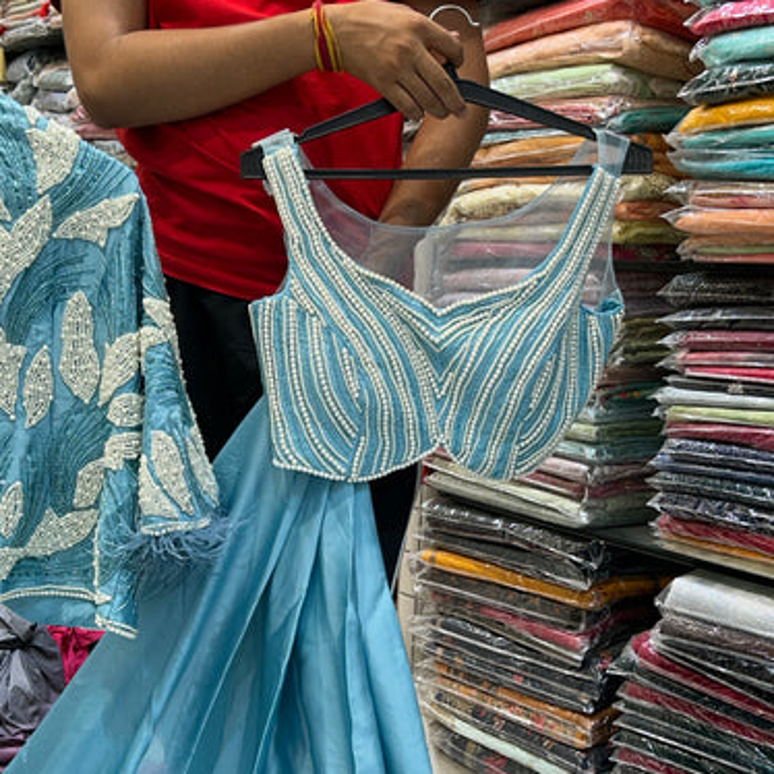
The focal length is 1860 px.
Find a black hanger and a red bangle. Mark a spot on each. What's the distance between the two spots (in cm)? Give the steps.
Black hanger: pixel (474, 98), depth ≈ 186.6 cm
Red bangle: pixel (325, 40), depth ≈ 180.0 cm
Difference across the image ≈ 15.4 cm
Depth difference = 186.6 - 180.0 = 6.6 cm
Distance = √(difference across the image² + depth difference²) = √(15.4² + 6.6²) = 16.8 cm
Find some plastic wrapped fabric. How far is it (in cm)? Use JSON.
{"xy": [528, 545], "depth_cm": 263.5}
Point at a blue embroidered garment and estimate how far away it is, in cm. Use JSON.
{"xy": [427, 352], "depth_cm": 193.1}
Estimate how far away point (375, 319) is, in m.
1.902
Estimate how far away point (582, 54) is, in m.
2.413
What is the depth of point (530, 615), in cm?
265.2
